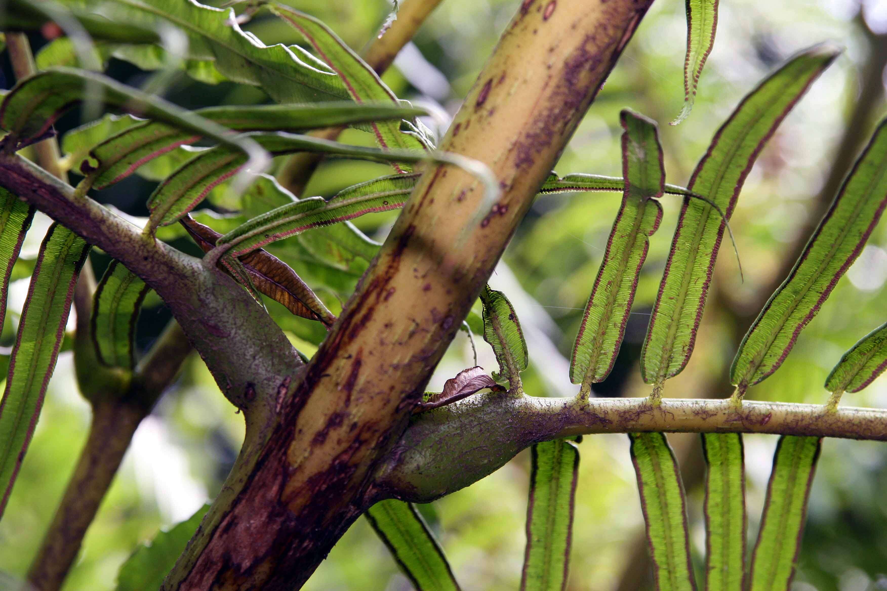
From where the camera sits, does the green leaflet at pixel (375,202) lie nearer than point (594,67)? True or false?
Answer:
False.
Distance between the green leaflet at pixel (375,202) and the sunlit leaf at pixel (707,220) please
Roughly is fine.
Answer:
Approx. 8 centimeters.
How far is the sunlit leaf at pixel (707,220) from where the picture was taken? Roughly is fine.
Answer:
Approx. 21 centimeters.
Distance between point (423,266) and point (328,450) please
Roughly is fine.
Answer:
Approx. 5 centimeters.
